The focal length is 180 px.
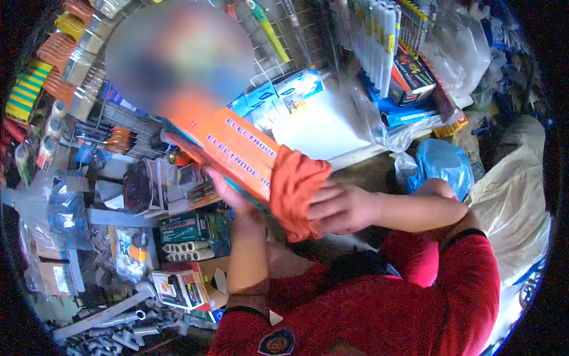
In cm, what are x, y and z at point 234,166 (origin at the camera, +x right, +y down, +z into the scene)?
(-6.1, -0.7, 24.7)

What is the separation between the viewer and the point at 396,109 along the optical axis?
1.342 feet

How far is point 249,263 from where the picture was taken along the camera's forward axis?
1.146 ft

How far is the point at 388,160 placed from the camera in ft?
2.654

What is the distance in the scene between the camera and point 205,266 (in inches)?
23.94

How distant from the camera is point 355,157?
786 millimetres

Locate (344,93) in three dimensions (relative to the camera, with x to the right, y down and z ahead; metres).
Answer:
(0.208, -0.253, 0.522)

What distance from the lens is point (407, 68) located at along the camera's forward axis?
357 mm

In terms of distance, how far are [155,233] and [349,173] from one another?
1022 mm

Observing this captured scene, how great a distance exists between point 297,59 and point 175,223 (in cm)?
79.4

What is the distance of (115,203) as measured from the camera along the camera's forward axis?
578 mm

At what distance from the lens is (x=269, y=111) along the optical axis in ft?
1.798

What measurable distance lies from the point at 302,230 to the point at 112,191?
865mm

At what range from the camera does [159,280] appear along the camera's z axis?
54.2cm

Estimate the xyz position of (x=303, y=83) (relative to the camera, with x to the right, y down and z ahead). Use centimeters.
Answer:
(7.4, -27.3, 51.7)
